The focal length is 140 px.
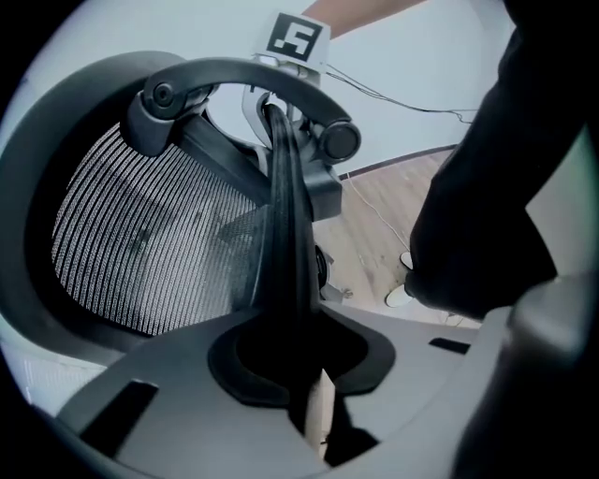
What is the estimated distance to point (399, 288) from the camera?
0.89 m

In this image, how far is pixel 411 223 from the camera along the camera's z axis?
1036 mm

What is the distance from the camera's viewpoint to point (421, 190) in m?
1.10

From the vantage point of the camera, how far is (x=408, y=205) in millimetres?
1100

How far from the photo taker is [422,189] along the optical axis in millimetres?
1096

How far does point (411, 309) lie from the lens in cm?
80.1

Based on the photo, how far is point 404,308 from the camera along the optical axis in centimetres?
82.7
